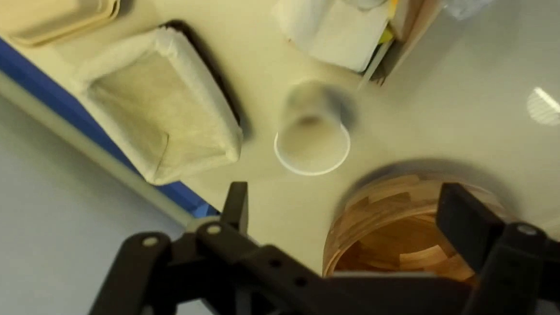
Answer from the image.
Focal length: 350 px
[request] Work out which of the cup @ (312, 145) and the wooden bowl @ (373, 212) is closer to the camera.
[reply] Closer: the wooden bowl
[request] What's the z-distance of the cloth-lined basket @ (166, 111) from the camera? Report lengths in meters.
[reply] I'd say 0.504 m.
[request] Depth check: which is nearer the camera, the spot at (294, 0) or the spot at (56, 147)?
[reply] The spot at (294, 0) is nearer.
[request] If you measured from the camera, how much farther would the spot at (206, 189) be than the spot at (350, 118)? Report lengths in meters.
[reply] 0.107 m behind.
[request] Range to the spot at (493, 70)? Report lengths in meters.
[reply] Maybe 0.463 m.
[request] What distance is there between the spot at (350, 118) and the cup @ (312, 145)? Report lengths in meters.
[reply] Around 0.071 m.
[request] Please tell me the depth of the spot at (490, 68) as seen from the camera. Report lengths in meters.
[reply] 0.461 m.
